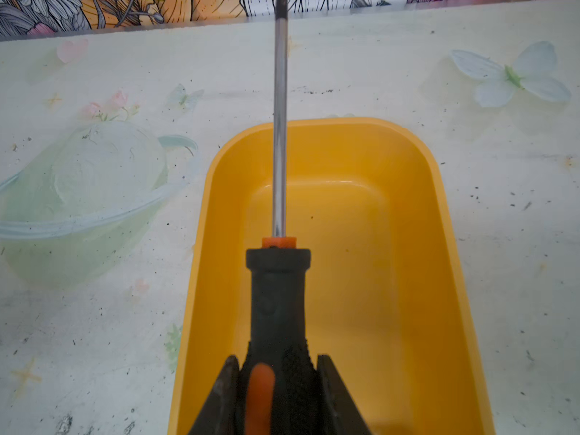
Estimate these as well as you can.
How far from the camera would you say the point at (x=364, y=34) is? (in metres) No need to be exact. The point at (x=364, y=34) sits about 0.31 m away.
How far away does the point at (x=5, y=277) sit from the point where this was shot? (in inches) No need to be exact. I'd estimate 9 in.
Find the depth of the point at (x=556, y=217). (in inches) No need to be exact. Approximately 9 in.
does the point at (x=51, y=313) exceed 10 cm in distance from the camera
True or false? true
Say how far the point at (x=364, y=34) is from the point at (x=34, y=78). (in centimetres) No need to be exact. I get 45 cm.
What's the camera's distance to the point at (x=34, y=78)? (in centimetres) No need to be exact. That's 33 cm.
